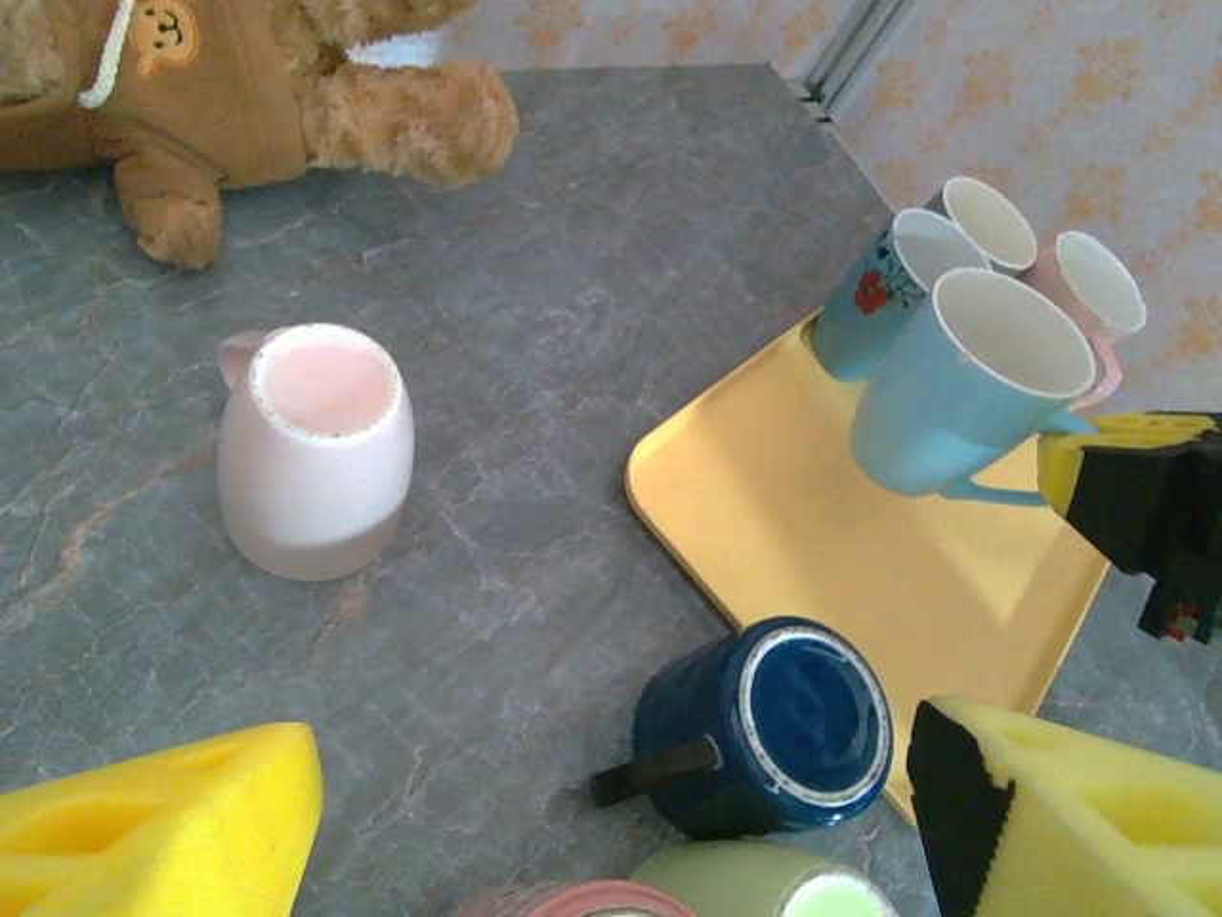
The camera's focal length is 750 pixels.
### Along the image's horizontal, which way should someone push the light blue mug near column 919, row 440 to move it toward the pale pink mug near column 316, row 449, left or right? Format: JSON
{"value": "left"}

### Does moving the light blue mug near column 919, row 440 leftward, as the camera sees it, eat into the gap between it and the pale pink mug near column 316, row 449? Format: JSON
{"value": "yes"}

